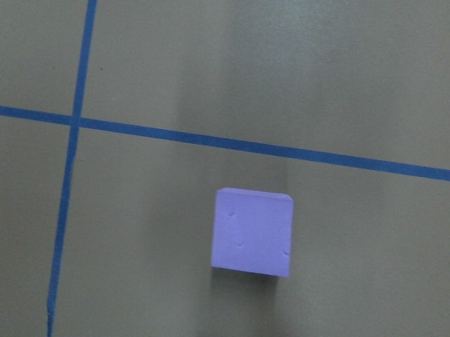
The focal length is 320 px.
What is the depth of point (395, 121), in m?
0.303
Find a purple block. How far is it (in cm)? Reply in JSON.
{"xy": [252, 219], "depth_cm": 25.8}
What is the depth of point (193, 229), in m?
0.324
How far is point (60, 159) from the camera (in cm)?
34.1
